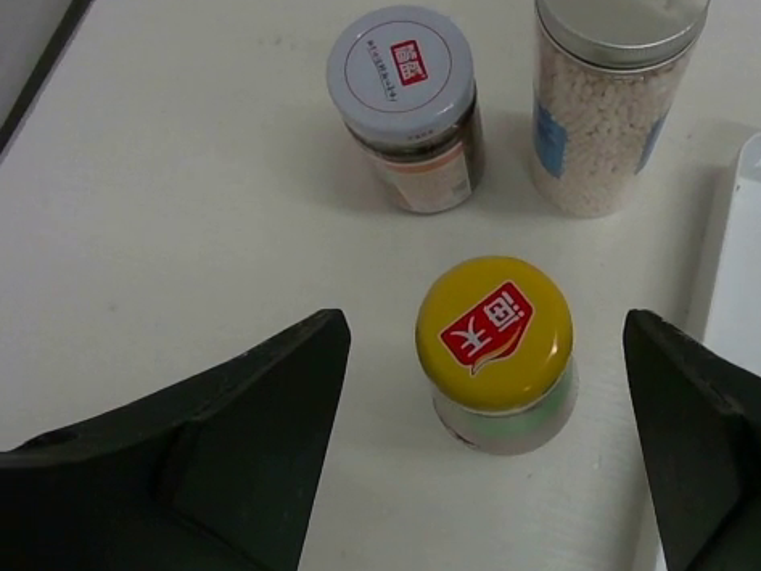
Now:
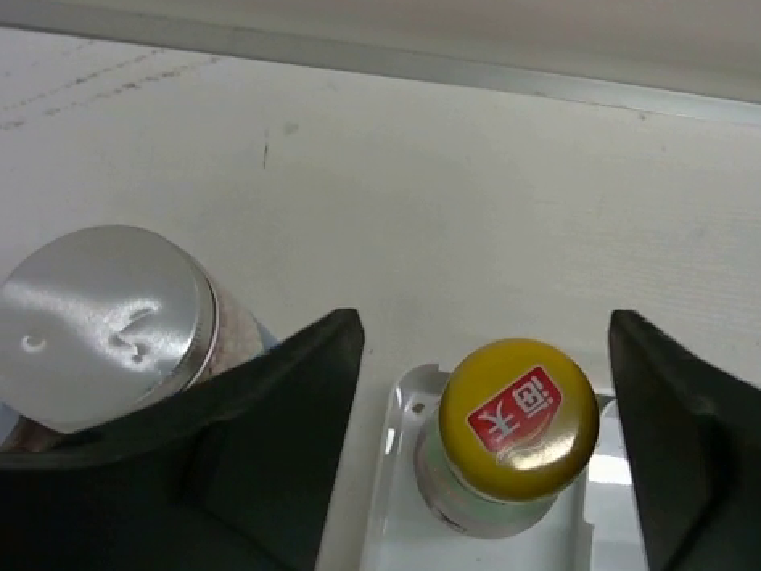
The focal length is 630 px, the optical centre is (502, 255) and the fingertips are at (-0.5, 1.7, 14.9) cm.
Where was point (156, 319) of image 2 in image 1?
out of view
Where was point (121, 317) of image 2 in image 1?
out of view
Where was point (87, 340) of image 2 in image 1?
out of view
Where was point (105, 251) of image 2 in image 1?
out of view
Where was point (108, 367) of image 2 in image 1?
[644, 11]
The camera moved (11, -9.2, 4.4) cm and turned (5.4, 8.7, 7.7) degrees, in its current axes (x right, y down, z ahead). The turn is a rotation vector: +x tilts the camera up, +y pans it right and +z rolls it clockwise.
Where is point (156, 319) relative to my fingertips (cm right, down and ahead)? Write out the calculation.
Match in image 1: out of view, so can't triangulate
Depth by eye ≈ 17.1 cm
Right of the camera = (x - centre x) * depth / focal length = (156 - 502) * 17.1 / 630 = -9.4 cm
Down from the camera = (y - centre y) * depth / focal length = (319 - 255) * 17.1 / 630 = 1.7 cm
Offset = (right, down, depth) - fingertips = (-9.4, 1.7, 17.1) - (-0.5, 1.7, 14.9) = (-8.9, 0.0, 2.2) cm
Is that point where the fingertips would close? no
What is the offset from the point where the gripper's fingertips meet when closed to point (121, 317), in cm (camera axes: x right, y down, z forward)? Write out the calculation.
Match in image 1: out of view, so can't triangulate
Depth by eye ≈ 17.1 cm
Right of the camera ≈ -10.5 cm
Down from the camera ≈ 1.7 cm
Offset = (right, down, depth) - fingertips = (-10.5, 1.7, 17.1) - (-0.5, 1.7, 14.9) = (-10.0, 0.0, 2.2) cm
Is that point where the fingertips would close? no
